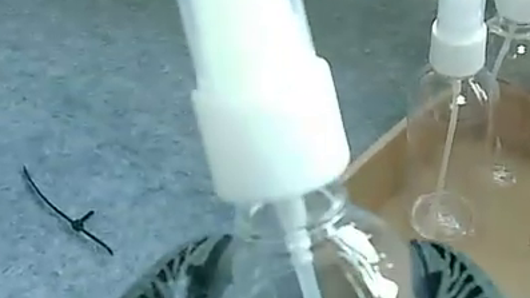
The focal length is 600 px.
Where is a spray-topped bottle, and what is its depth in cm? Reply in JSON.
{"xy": [453, 98], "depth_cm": 26.0}
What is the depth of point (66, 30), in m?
0.522
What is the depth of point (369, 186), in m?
0.309
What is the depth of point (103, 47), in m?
0.494
